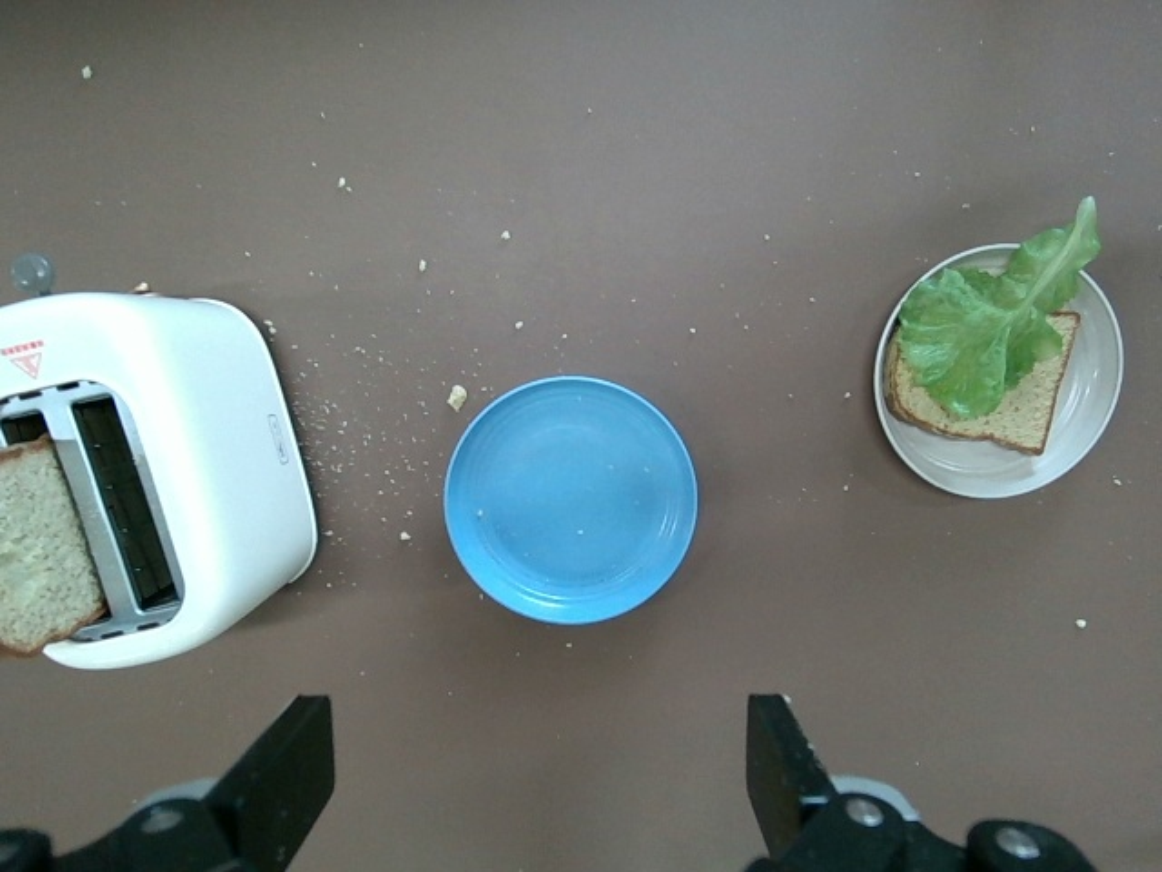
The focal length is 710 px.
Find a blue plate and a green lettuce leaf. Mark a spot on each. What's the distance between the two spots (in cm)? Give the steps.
Blue plate: pixel (572, 500), depth ~ 56.8 cm
Green lettuce leaf: pixel (984, 327), depth ~ 51.6 cm
Offset in the image plane ~ 33.2 cm
Depth offset = 56.8 - 51.6 = 5.2 cm
Total distance = sqrt(offset in the image plane**2 + depth offset**2) = sqrt(33.2**2 + 5.2**2) = 33.6 cm
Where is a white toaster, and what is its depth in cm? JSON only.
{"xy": [202, 456], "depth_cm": 41.6}
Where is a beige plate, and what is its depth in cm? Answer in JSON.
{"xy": [1099, 398], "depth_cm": 55.4}
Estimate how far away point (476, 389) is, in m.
0.560
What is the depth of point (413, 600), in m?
0.583
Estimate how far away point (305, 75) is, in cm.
52.4
